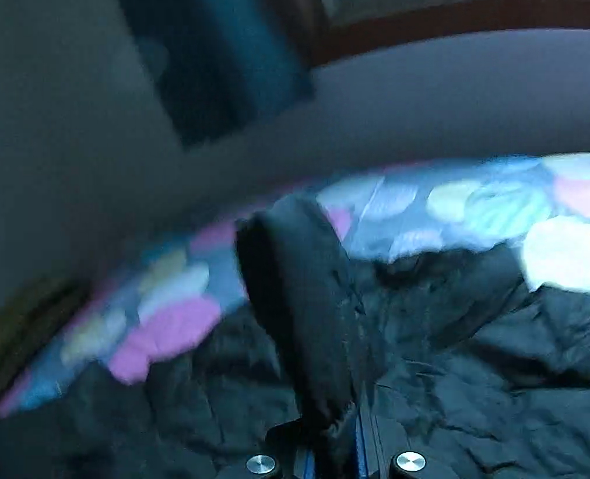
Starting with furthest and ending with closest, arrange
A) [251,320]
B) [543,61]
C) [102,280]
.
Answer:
[102,280]
[543,61]
[251,320]

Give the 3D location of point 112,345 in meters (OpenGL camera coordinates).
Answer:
(-0.266, -0.138, -0.453)

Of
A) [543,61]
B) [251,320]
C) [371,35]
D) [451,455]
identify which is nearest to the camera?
[451,455]

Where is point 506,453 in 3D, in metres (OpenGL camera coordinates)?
(0.122, -0.121, -0.154)

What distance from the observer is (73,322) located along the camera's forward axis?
59.9cm

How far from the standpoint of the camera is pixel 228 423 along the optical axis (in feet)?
0.804

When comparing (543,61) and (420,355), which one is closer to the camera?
(420,355)

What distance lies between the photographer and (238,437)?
23.2 centimetres

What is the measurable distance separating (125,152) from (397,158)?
0.647m

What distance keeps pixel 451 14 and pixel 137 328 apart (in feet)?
2.258

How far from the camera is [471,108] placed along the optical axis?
0.527 m

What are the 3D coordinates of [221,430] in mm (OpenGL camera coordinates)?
(-59, -142, -241)

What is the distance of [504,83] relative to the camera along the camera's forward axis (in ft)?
1.582

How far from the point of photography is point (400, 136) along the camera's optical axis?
1.988 ft

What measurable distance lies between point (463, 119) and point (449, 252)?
1.103 ft

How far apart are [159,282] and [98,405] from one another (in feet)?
0.915

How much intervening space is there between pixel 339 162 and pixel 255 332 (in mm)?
453

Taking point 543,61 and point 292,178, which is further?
point 292,178

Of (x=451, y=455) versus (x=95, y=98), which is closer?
(x=451, y=455)

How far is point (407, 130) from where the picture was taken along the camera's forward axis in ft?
1.955

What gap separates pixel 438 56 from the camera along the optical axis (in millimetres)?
517

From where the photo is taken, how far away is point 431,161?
571mm

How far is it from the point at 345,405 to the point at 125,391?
1.116 ft
